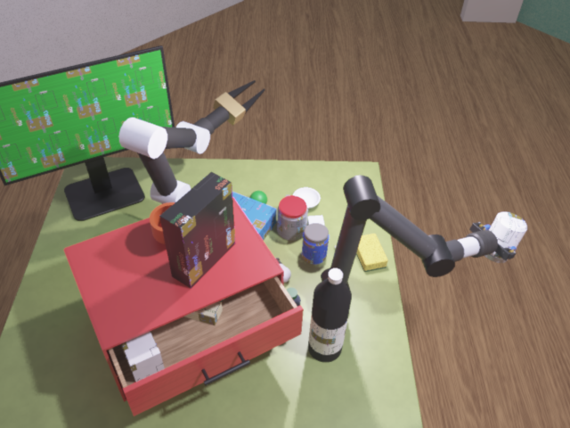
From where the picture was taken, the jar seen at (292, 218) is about 1.63 m away.
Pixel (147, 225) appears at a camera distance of 1.41 m.
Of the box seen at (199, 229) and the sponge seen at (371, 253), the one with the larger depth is the sponge.
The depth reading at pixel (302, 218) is 1.64 m.
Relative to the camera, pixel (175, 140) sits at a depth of 1.53 m.
